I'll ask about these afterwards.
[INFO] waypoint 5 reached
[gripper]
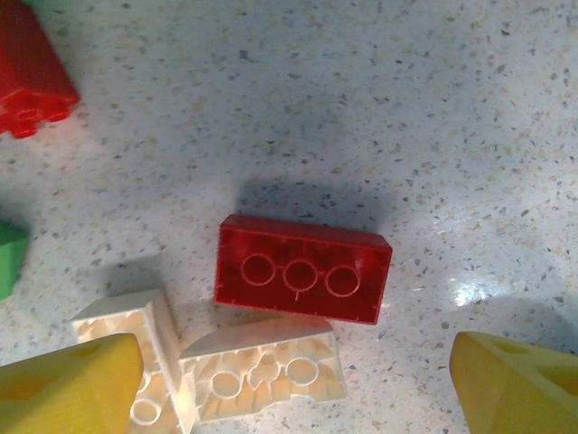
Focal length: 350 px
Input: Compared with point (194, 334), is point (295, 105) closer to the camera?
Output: yes
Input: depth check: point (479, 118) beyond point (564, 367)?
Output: yes
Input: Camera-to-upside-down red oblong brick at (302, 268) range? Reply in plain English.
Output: It's roughly 5.5 in from the lens.
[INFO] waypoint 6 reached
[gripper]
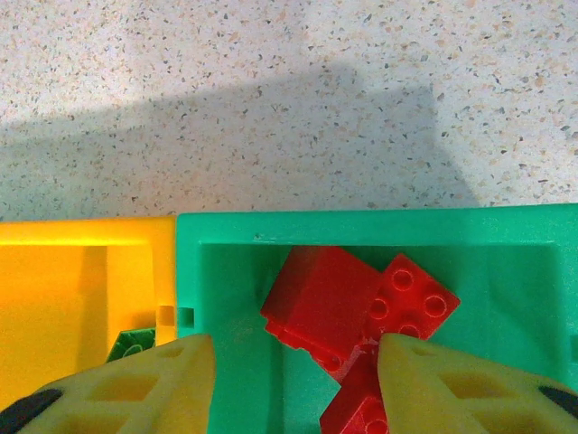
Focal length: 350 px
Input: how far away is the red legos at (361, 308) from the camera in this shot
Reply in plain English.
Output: I'd estimate 5.6 in.
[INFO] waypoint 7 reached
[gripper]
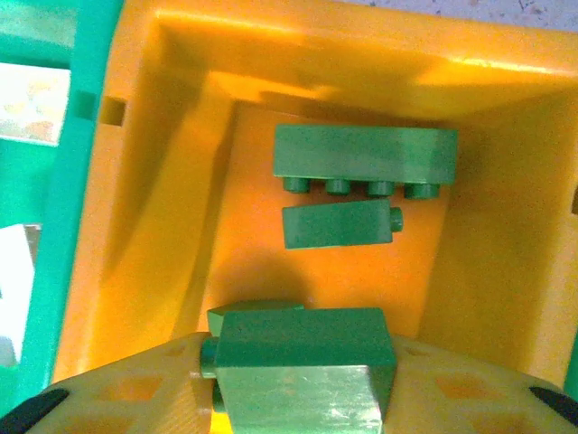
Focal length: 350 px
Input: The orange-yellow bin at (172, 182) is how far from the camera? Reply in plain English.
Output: It's roughly 4.7 in from the lens.
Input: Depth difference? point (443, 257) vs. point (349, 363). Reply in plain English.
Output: Estimated 2.7 in.
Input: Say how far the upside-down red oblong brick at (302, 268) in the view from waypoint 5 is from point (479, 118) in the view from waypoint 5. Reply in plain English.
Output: Close to 3.6 in.
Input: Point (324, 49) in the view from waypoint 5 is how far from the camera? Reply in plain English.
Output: Roughly 5.3 in.
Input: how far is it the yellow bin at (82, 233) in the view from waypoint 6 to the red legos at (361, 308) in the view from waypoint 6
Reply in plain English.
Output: My estimate is 4.5 in.
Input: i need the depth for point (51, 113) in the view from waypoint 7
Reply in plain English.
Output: It's 5.9 in away.
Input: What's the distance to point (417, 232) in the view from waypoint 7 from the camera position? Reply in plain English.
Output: Somewhere near 5.9 in.
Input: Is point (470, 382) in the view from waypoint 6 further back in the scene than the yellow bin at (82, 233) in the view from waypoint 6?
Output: no
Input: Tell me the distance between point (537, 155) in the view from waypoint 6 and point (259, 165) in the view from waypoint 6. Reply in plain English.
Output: roughly 5.3 in
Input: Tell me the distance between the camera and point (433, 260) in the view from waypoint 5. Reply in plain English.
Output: Estimated at 6.0 in.
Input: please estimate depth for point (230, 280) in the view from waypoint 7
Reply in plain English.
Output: The camera is 6.3 in from point (230, 280) in the view from waypoint 7.
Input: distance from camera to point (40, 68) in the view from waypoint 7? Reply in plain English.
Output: Estimated at 5.9 in.
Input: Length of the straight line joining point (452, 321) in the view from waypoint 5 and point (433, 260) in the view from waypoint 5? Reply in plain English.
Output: I'd say 1.2 in.
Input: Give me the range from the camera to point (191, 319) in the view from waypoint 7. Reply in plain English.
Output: Approximately 6.0 in.
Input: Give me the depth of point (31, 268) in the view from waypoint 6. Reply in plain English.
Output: Depth: 7.2 in.
